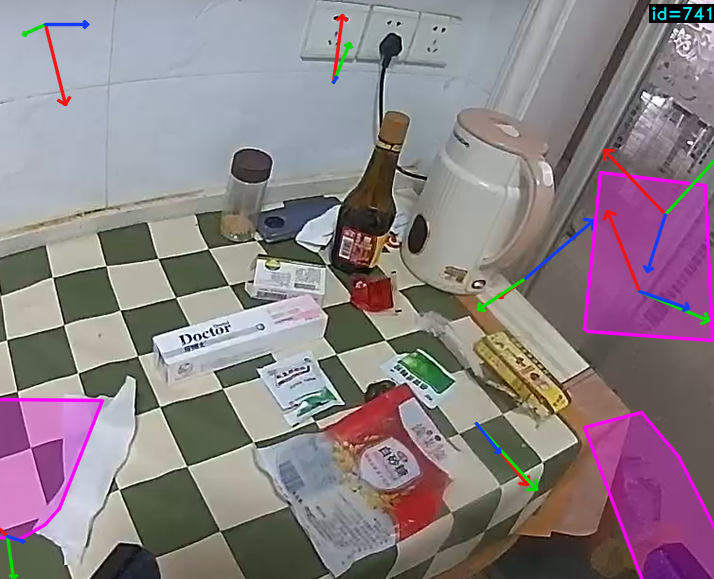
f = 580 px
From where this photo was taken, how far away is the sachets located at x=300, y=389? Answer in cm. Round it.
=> 65cm
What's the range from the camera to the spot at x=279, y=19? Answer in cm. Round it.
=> 70cm
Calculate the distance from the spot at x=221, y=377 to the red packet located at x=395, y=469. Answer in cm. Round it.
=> 22cm
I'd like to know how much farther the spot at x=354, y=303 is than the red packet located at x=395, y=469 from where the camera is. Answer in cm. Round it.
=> 20cm
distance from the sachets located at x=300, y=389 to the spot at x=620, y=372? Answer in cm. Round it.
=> 56cm
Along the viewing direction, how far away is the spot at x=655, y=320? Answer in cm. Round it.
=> 82cm
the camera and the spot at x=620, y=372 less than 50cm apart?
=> No
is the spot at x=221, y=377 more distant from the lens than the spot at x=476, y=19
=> No
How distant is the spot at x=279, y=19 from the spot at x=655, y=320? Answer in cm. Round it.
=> 70cm
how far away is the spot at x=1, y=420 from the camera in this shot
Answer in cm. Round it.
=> 52cm
